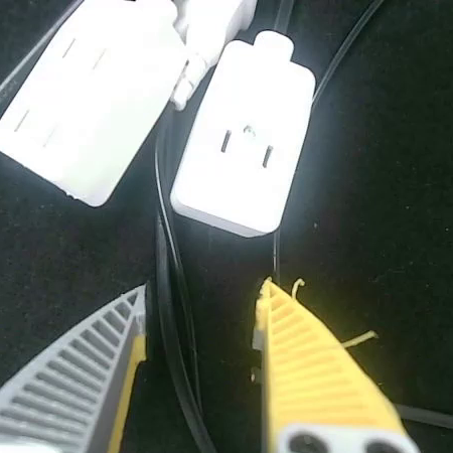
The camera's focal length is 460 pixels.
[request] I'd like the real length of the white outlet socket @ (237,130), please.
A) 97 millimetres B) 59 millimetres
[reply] B) 59 millimetres
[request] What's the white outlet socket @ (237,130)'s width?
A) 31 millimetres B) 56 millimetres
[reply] A) 31 millimetres
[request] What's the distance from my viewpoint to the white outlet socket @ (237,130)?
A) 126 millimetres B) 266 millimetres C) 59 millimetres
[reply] A) 126 millimetres
